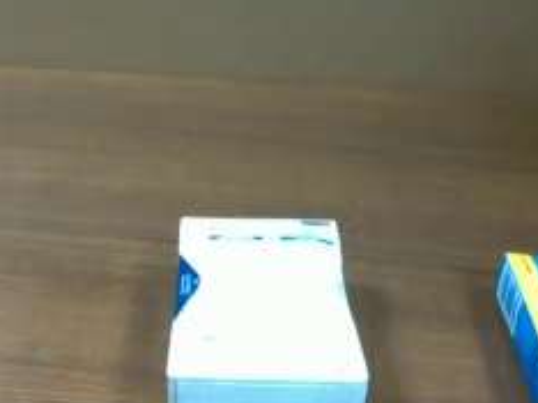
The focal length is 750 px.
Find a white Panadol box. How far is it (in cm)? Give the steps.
Pixel: (265, 365)
Edges: (174, 325), (355, 329)
Apparent size = √((355 − 174)² + (329 − 325)²) = 181 px
Real size ≈ 7.6 cm
Distance from the camera = focal length × real size / apparent size = 750 × 7.6 / 181 = 31.5 cm
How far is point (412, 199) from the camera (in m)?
0.472
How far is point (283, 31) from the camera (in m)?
0.600
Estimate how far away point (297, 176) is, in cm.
49.4
